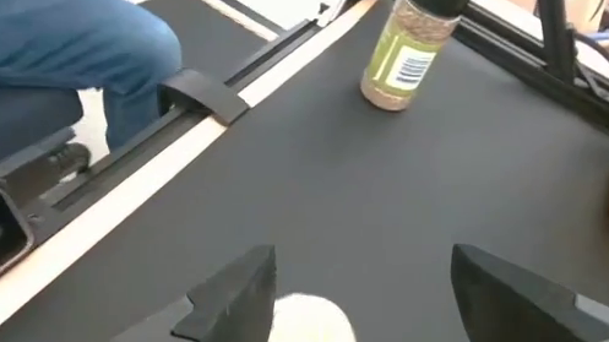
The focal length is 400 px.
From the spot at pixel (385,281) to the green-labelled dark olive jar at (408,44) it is 0.161 m.
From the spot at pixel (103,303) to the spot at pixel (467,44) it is 0.410 m.
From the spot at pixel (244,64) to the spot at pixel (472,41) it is 0.259 m.
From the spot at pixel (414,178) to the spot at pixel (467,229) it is 0.051 m.
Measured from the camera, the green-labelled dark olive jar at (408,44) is 0.275 m away.
